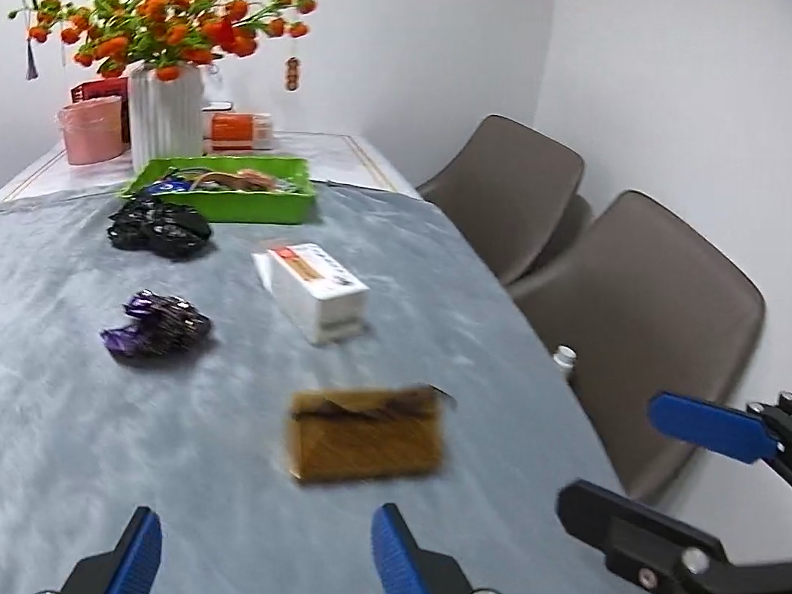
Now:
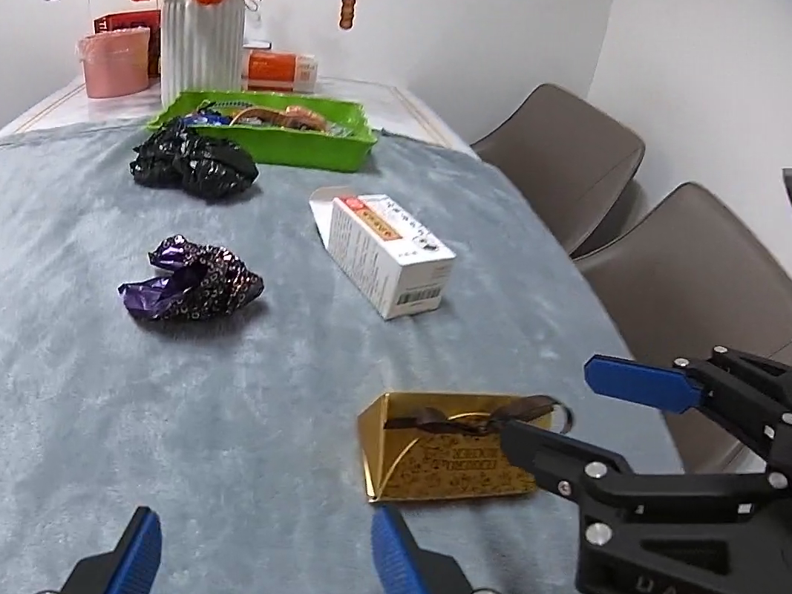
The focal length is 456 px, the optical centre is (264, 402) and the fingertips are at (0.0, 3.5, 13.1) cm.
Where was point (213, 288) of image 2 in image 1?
[172, 330]
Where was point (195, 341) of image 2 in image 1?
[160, 371]
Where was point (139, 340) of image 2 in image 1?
[118, 372]
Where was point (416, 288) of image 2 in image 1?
[336, 317]
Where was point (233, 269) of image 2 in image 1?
[187, 313]
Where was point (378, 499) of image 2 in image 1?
[300, 478]
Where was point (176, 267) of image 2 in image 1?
[144, 315]
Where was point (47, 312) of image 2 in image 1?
[44, 353]
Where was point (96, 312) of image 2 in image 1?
[83, 353]
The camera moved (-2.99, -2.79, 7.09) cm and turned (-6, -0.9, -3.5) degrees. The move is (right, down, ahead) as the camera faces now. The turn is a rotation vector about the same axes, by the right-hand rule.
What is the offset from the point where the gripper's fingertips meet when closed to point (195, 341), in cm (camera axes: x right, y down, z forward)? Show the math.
In image 1: (160, 371)
Lens distortion: too large to triangulate
Depth by eye: about 27.0 cm
Right of the camera = (x - centre x) * depth / focal length = (195 - 264) * 27.0 / 456 = -4.1 cm
Down from the camera = (y - centre y) * depth / focal length = (341 - 402) * 27.0 / 456 = -3.6 cm
Offset = (right, down, depth) - fingertips = (-4.1, -3.6, 27.0) - (0.0, 3.5, 13.1) = (-4.1, -7.1, 13.9) cm
Between the fingers? no
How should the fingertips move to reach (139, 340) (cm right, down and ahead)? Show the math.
In image 1: (118, 372)
Lens distortion: small
With the camera's turn undone = (118, 372) rotated by (6, 0.9, 3.5) degrees = (128, 315)
Disparity in y = 315 - 340 = -25 px
Pixels from centre = 315 - 402 = -87 px
Depth = (focal length * move down - pixels from centre * move ahead) / disparity = (456 * (-2.79) - (-87) * 7.09) / (-25) = (-1272.24 - (-616.83)) / (-25) = -655.41 / (-25) = 26.2 cm
Right of the camera: about -7.4 cm
Down from the camera: about -3.7 cm
Offset = (right, down, depth) - fingertips = (-7.4, -3.7, 26.2) - (0.0, 3.5, 13.1) = (-7.4, -7.2, 13.1) cm
Between the fingers? no
